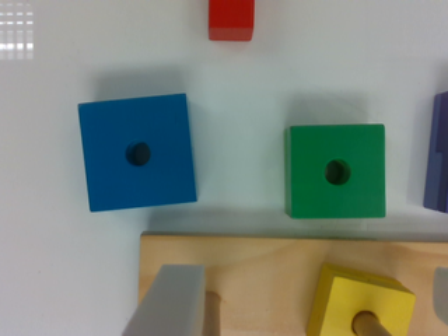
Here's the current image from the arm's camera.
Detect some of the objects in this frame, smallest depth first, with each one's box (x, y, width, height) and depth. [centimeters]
yellow block: [307, 263, 109, 73]; 25.8 cm
red block: [209, 0, 46, 41]; 27.3 cm
wooden peg board: [139, 235, 309, 101]; 28.9 cm
blue square block: [78, 94, 118, 117]; 29.7 cm
green square block: [286, 125, 100, 93]; 29.9 cm

